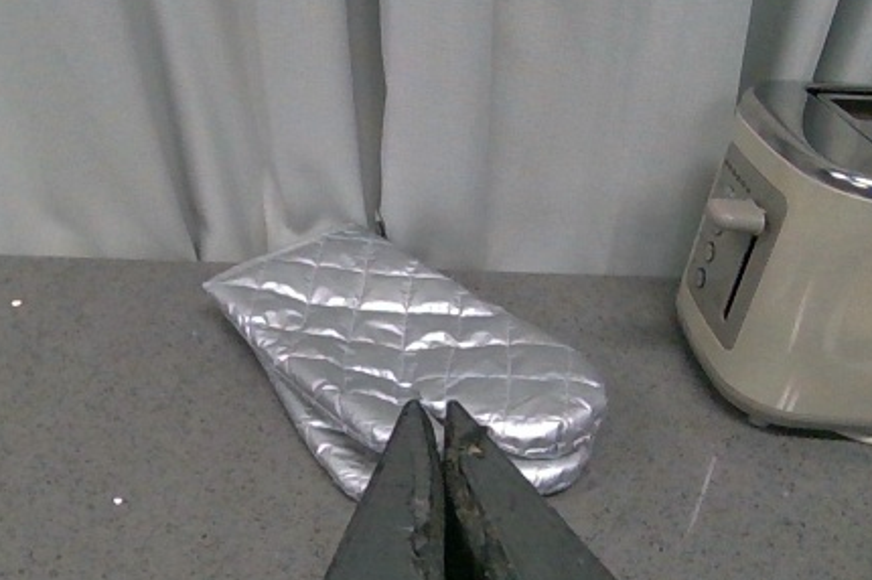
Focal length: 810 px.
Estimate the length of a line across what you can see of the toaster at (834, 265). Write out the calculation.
Physical size ≈ 22.2 cm
Endpoints: (834, 86), (834, 428)
Apparent size = 428 - 86 = 342 px
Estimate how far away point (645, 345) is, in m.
0.600
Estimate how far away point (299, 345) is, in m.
0.523
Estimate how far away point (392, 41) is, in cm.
55.3
